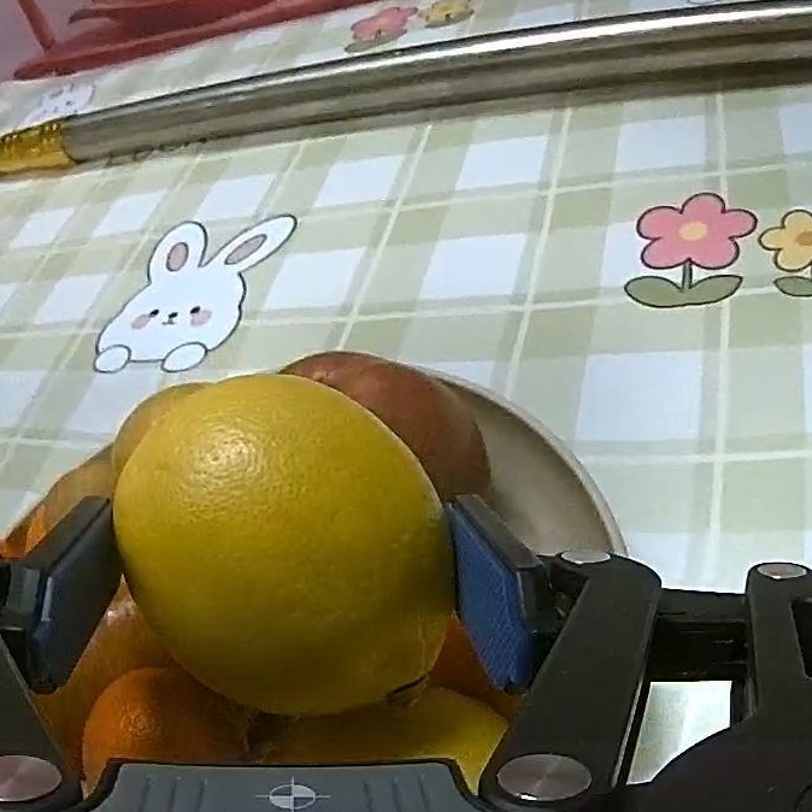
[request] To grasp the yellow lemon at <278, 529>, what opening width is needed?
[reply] 4.6 centimeters
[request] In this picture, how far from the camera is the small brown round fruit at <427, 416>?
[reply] 20.2 centimeters
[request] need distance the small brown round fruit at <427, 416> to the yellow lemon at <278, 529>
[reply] 9.2 centimeters
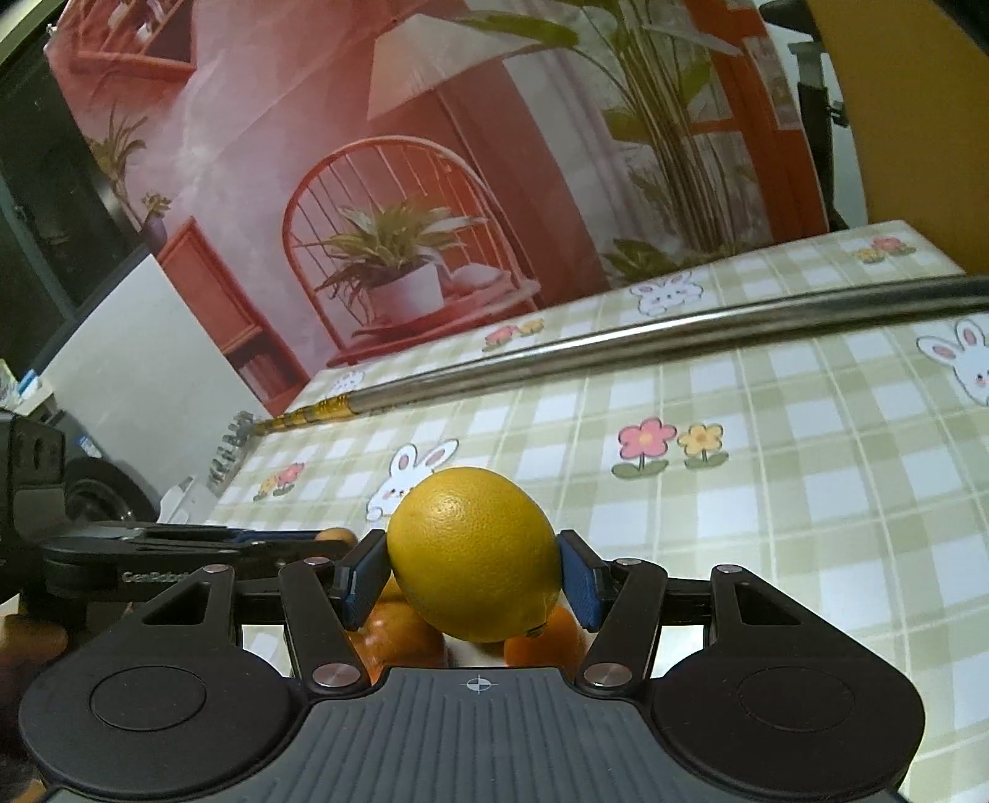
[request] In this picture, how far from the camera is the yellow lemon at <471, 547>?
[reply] 11.5 centimeters
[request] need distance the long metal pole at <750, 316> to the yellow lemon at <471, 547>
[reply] 30.4 centimeters
